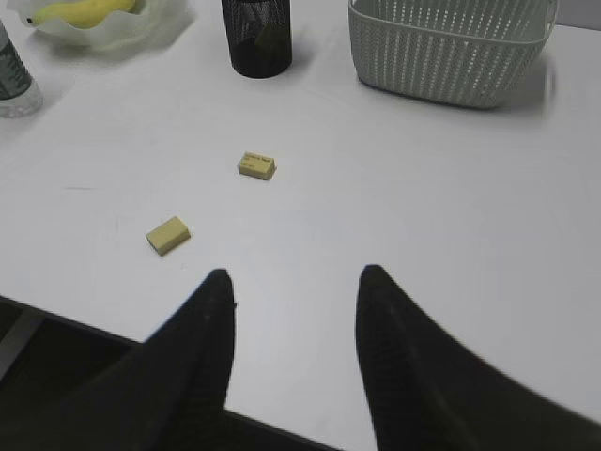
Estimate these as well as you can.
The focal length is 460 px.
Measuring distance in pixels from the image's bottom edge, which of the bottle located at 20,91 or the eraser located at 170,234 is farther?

The bottle

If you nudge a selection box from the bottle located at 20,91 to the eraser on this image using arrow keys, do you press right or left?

Right

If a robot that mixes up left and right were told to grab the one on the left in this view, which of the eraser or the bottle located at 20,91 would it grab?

The eraser

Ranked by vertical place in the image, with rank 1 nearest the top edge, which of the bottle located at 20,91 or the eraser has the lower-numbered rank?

The bottle

